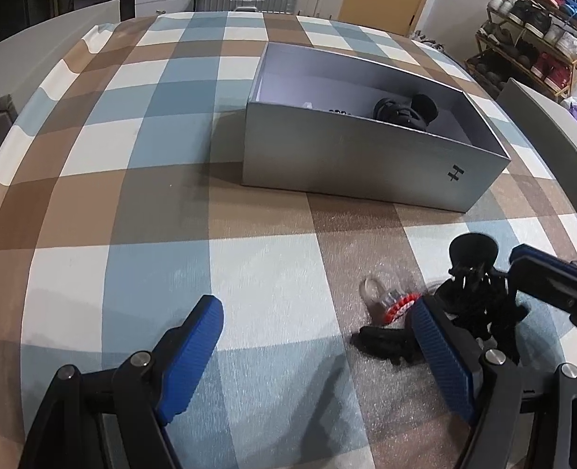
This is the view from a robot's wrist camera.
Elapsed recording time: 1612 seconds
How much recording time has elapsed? The elapsed recording time is 1612 seconds.
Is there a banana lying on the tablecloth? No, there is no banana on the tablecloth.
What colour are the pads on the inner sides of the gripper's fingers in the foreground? The pads are blue.
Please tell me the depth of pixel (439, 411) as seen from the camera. Around 4.8 inches.
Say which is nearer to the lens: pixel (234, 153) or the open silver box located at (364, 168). The open silver box located at (364, 168).
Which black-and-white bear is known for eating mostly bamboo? The giant panda
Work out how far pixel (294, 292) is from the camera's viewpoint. Around 6.1 inches.
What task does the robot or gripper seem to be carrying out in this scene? Putting small items into a box
